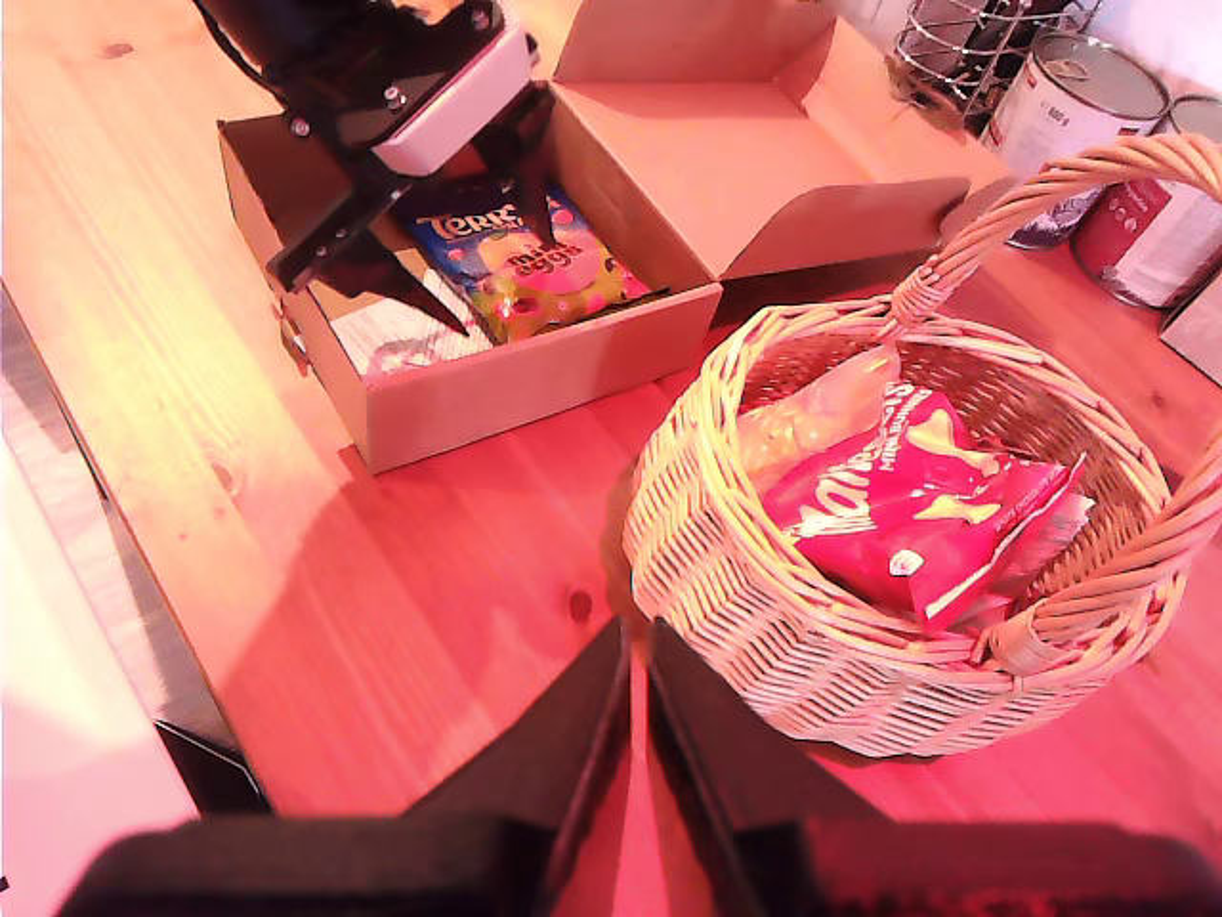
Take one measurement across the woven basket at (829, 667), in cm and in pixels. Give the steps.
Actual span ≈ 18.2 cm
Edge pixels: (888, 296), (1088, 692)
Span in the image = √((1088 − 888)² + (692 − 296)²) = 444 px
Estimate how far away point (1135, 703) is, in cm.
44.3
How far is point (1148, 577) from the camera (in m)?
0.245
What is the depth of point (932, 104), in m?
0.628
